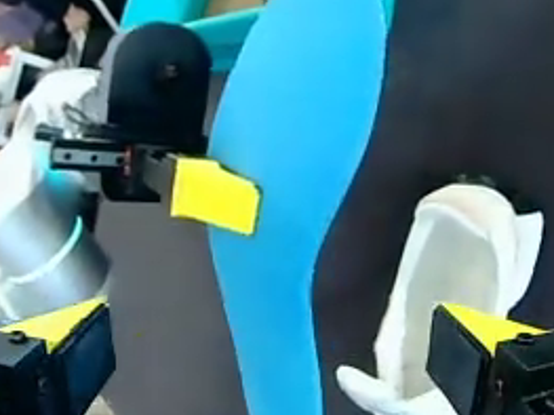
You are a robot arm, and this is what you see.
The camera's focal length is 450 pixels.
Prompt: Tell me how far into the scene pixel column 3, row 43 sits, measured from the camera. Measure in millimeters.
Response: about 2289 mm

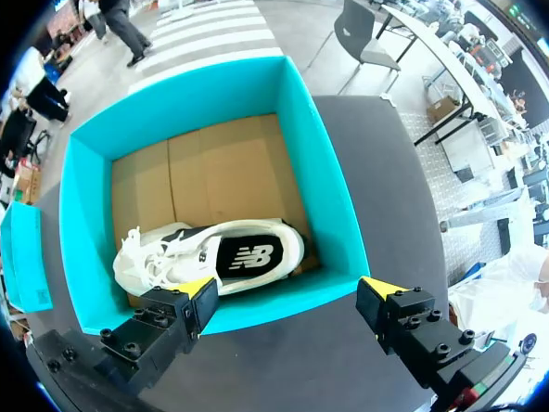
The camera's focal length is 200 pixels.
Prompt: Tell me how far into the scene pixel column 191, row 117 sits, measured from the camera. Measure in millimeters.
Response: about 283 mm

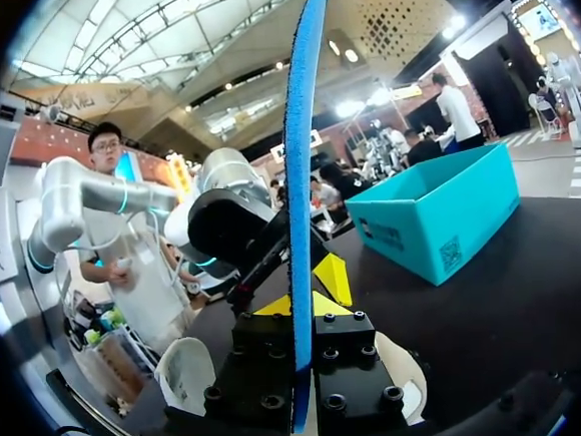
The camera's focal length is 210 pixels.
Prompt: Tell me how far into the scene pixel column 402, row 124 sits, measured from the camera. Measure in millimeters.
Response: about 4961 mm

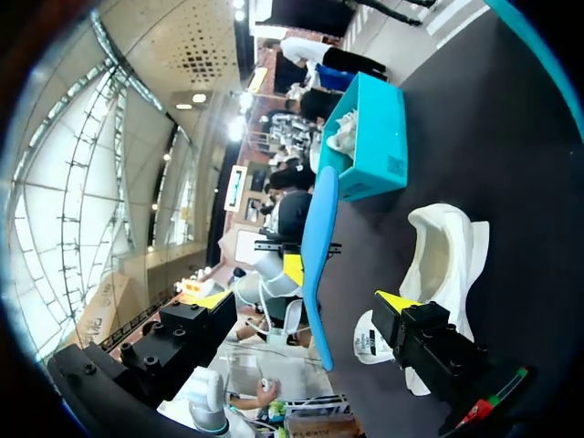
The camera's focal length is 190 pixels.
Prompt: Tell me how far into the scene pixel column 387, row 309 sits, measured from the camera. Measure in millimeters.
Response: about 91 mm

